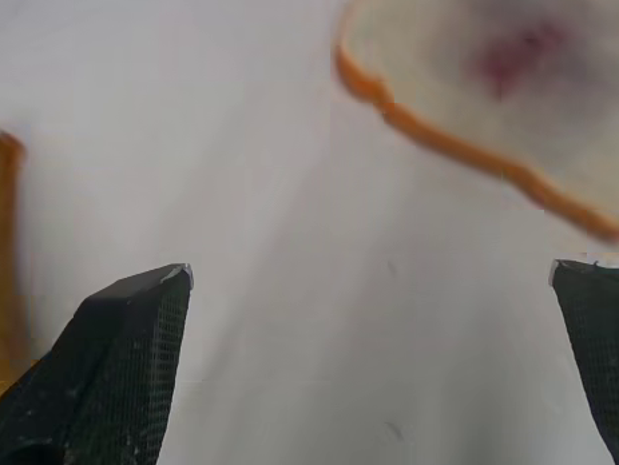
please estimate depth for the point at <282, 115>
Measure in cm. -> 21.1 centimeters.
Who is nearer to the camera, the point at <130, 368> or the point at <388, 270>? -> The point at <130, 368>.
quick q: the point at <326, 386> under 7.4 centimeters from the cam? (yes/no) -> No.
